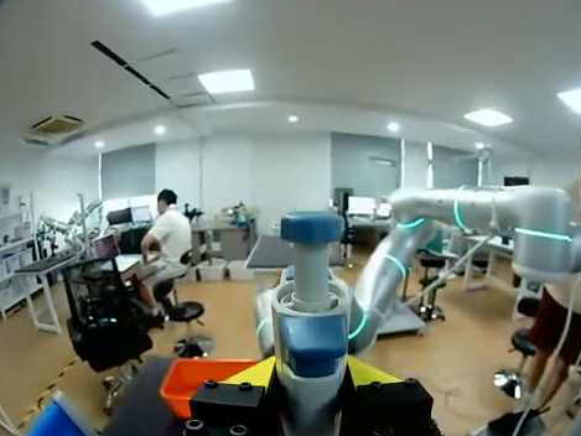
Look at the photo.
1. How much distance lies between pixel column 126, row 317 and pixel column 451, row 112, point to point, in cm? Roughly is fine. Don't use digits.
four hundred seventy centimetres
2. In terms of distance to the camera, which is greater: pixel column 458, row 362 or pixel column 140, row 273?
pixel column 140, row 273
3. What distance is pixel column 249, row 281 from the camera at, in cm? Roughly is fine. Don't use digits.
three hundred sixty-three centimetres
